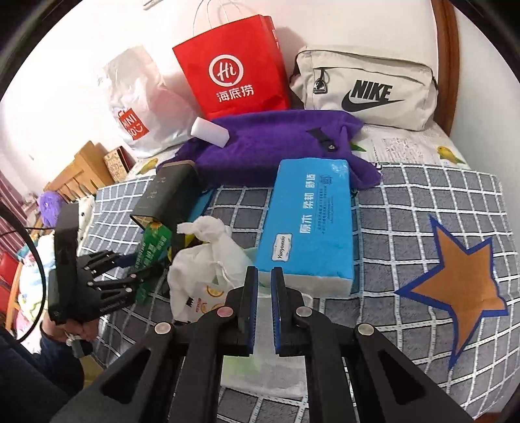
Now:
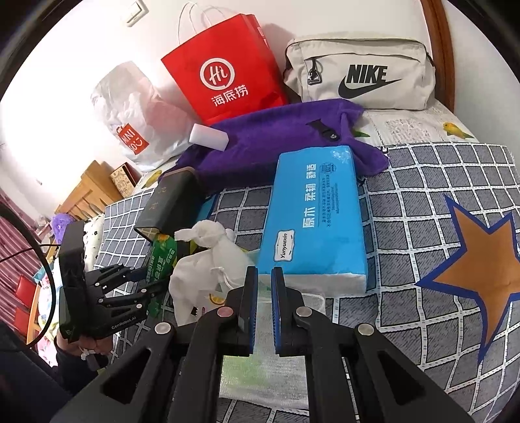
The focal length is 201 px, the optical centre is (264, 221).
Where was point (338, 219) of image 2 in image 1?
[332, 228]
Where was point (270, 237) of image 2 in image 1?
[268, 238]
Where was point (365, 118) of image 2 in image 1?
[363, 132]
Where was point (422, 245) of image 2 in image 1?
[403, 258]
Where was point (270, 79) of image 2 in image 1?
[277, 83]
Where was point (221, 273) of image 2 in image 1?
[219, 267]
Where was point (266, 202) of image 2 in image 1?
[262, 203]
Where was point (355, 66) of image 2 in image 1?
[361, 81]
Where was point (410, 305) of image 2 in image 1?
[388, 310]
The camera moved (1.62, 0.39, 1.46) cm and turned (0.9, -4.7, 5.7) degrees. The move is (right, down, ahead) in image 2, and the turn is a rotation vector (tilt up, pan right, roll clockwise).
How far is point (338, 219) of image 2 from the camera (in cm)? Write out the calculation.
Same point in image 1: (332, 228)
Lens distortion: small
Corrected for the turn = (332, 228) rotated by (-0.9, 4.7, -5.7) degrees = (351, 224)
Parallax in x = 351 - 338 = 13 px
Pixels from centre = 351 - 264 = 87 px
Depth = (focal length · move right - pixels from centre · move ahead) / parallax = (201 · 1.62 - 87 · 1.46) / 13 = (325.62 - 127.02) / 13 = 198.6 / 13 = 15.3 cm
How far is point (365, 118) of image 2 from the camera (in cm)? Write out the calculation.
Same point in image 1: (363, 132)
Lens distortion: too large to triangulate
Depth ≈ 31.6 cm
